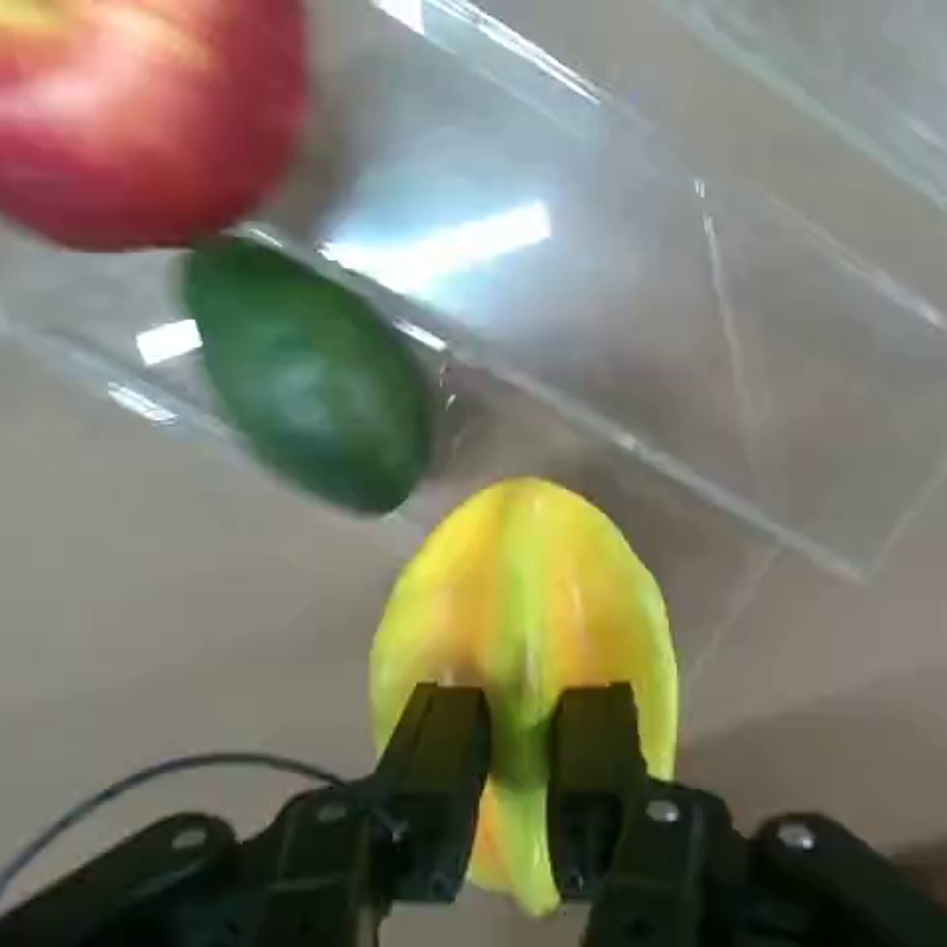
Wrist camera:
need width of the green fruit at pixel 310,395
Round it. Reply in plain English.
The physical width of the green fruit at pixel 310,395 comes out to 2 in.
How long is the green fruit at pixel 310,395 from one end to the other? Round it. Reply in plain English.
The span of the green fruit at pixel 310,395 along its longest direction is 4 in.
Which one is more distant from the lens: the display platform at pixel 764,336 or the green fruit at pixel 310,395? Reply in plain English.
Depth comparison of the display platform at pixel 764,336 and the green fruit at pixel 310,395: the farther is the display platform.
